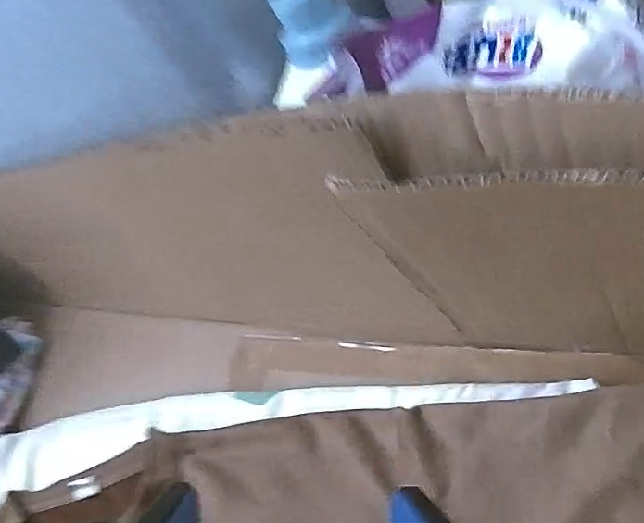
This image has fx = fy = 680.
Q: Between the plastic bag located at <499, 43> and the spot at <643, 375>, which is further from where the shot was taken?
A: the spot at <643, 375>
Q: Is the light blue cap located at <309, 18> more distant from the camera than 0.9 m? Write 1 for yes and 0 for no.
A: 0
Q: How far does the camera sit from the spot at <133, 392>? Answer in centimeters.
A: 63.8 cm
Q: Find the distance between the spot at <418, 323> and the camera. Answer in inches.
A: 19.2 in
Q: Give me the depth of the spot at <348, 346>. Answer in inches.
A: 21.3 in
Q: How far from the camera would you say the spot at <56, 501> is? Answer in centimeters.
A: 55.9 cm
